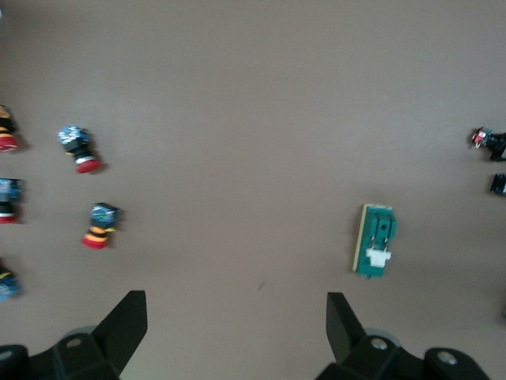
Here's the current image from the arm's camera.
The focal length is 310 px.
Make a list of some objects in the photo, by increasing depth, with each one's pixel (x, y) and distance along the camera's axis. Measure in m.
small bottle with red cap: [74, 140], 0.511 m
small bottle with red cap: [8, 142], 0.513 m
small bottle with red cap: [103, 216], 0.518 m
small bottle with red cap: [9, 188], 0.524 m

